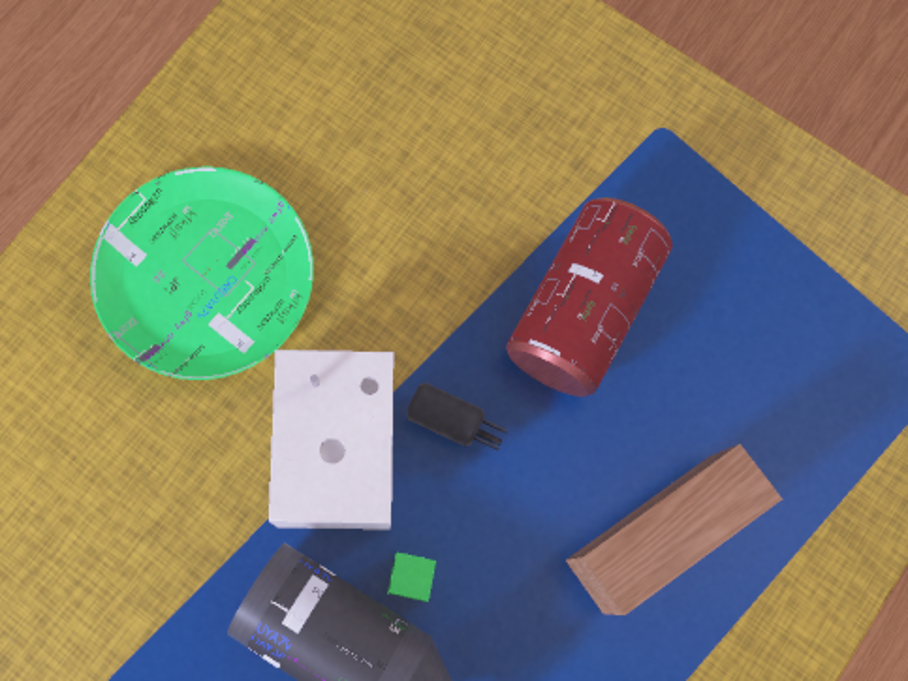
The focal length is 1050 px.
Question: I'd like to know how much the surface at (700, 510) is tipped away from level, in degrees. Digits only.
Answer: 0

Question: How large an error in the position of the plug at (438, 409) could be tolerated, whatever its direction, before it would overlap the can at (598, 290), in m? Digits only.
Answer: 0.041

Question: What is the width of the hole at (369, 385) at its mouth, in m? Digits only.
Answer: 0.012

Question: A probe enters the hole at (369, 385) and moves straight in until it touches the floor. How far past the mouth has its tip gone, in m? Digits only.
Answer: 0.008

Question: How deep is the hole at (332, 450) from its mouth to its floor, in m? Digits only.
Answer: 0.007

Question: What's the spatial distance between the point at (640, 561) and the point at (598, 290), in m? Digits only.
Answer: 0.171

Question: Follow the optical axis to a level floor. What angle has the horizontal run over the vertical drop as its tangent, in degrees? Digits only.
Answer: 14

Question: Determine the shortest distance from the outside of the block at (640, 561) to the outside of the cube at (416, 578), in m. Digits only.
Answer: 0.087

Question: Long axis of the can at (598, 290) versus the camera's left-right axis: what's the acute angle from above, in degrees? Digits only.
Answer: 61

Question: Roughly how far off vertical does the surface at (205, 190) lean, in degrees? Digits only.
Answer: 64

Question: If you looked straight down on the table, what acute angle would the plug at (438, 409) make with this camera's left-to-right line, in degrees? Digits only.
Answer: 25

